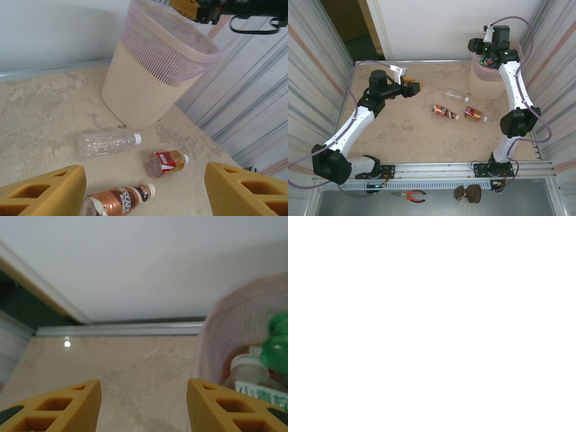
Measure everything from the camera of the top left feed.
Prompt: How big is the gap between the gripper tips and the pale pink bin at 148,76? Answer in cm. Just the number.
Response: 34.0

